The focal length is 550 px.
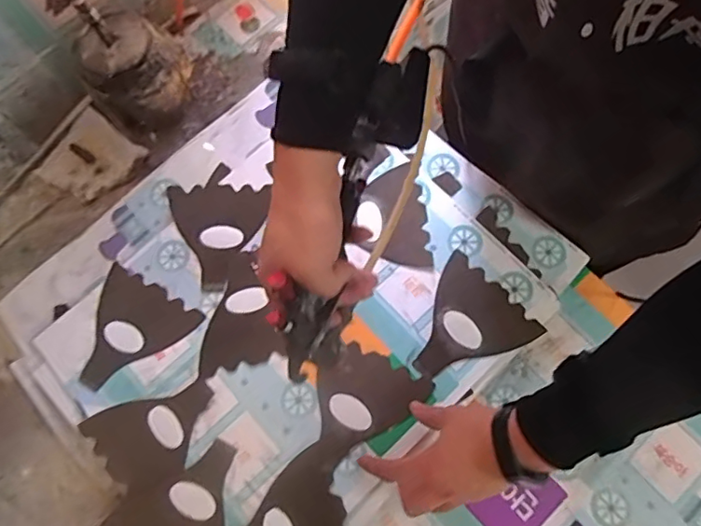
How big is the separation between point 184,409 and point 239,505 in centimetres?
11.4

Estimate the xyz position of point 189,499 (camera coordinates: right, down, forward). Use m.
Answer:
(-0.160, 0.237, 0.568)

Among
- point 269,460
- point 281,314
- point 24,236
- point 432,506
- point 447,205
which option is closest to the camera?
point 281,314

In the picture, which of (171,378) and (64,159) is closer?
(171,378)

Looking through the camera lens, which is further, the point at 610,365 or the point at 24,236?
the point at 24,236

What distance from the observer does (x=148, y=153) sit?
0.711 metres

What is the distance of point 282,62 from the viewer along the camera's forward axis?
371 millimetres

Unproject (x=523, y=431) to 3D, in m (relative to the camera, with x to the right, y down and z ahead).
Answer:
(0.139, 0.135, 0.435)

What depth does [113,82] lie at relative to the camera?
2.051 ft

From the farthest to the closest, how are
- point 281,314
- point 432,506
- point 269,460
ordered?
1. point 269,460
2. point 432,506
3. point 281,314

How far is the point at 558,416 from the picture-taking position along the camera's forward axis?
0.424m

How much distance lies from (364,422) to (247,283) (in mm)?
203

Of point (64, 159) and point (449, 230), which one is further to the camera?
point (64, 159)

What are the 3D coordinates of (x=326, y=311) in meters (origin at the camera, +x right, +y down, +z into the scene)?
(-0.019, 0.040, 0.453)

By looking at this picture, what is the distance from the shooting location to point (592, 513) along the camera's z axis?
21.59 inches

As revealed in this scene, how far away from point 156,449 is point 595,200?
514mm

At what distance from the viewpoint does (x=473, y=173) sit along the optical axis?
0.654m

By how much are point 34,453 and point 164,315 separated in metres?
0.201

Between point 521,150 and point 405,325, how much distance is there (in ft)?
0.728

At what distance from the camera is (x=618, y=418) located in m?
0.401

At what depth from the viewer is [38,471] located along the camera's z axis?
0.624 metres

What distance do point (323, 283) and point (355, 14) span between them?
193 millimetres

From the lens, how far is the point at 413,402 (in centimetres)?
55.8
